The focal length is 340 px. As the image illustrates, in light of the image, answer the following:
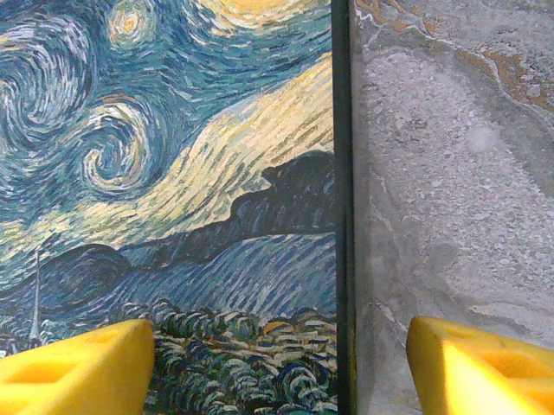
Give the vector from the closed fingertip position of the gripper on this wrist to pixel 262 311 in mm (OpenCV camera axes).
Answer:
(-5, -10, -9)

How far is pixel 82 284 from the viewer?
0.10 m

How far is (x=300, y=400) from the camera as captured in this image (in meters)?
0.08

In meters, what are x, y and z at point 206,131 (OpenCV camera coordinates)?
(-0.020, -0.022, 0.096)

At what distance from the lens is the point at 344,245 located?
0.266 ft

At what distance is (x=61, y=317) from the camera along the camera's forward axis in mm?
106

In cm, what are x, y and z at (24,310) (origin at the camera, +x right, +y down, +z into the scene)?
(-8.5, 3.4, 11.2)

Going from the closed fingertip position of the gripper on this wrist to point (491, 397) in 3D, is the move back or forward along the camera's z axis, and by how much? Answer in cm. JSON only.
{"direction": "back", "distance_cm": 3.4}

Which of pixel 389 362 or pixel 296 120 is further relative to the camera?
pixel 389 362

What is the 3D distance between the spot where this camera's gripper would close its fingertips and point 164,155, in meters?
0.06

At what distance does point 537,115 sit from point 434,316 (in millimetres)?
96

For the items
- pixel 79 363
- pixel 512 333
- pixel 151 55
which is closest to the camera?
pixel 79 363

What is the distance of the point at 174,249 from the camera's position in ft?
0.31

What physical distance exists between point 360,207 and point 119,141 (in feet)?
0.35

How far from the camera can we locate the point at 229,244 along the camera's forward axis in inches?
3.49

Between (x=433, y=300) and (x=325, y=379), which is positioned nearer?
(x=325, y=379)

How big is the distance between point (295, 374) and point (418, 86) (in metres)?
0.14

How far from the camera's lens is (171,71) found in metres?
0.10

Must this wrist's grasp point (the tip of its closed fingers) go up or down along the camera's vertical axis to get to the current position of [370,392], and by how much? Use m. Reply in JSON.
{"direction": "down", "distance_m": 0.048}

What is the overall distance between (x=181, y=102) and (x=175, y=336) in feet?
0.22

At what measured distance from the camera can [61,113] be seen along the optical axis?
0.12 meters

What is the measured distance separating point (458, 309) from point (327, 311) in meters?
0.09

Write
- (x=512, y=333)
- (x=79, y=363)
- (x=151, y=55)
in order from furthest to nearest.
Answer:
(x=512, y=333)
(x=151, y=55)
(x=79, y=363)

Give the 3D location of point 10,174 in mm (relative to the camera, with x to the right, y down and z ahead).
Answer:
(-98, -12, 123)

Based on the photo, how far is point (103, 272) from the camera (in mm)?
102

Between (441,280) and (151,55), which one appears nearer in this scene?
(151,55)

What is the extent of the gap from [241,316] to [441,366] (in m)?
0.05
